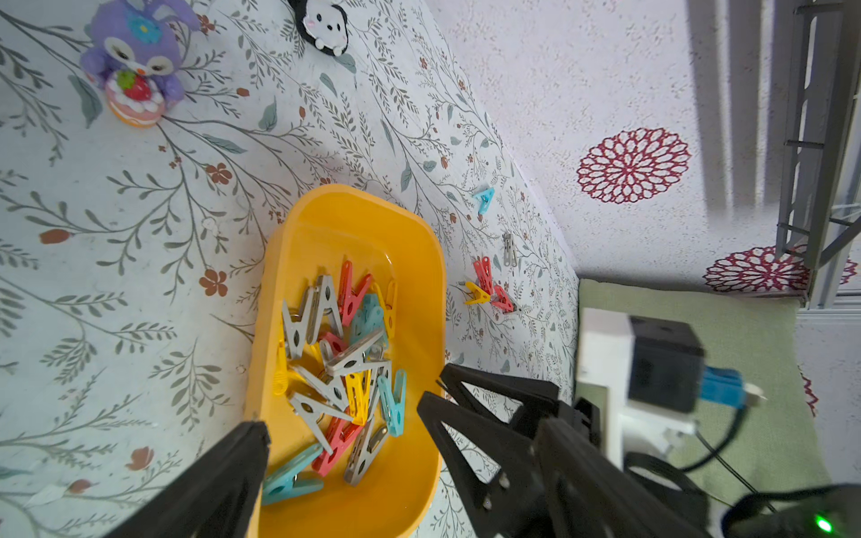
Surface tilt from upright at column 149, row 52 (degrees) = 23
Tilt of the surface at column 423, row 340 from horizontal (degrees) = 80
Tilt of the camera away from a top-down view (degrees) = 49
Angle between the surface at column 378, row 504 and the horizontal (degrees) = 80
